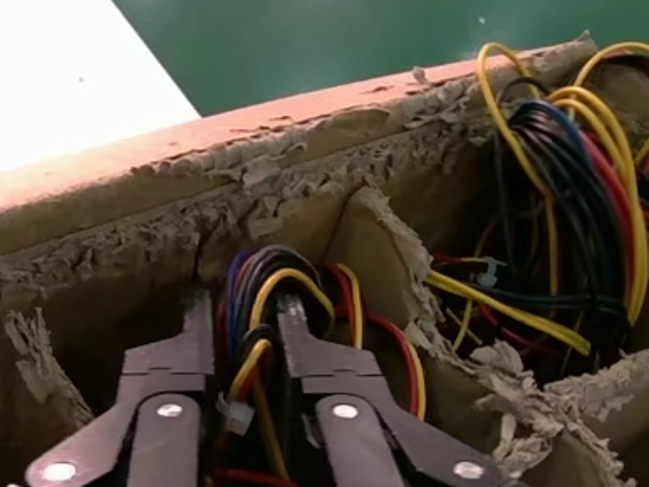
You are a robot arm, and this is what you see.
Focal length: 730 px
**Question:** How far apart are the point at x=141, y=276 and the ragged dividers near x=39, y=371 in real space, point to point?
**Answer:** My estimate is 35mm.

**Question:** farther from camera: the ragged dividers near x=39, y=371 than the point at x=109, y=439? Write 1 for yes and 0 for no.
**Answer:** 1

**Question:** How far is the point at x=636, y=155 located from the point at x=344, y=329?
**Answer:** roughly 101mm

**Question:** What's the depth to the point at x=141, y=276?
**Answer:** Roughly 169mm from the viewpoint.

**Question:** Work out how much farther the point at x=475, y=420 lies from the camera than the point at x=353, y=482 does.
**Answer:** 75mm behind.

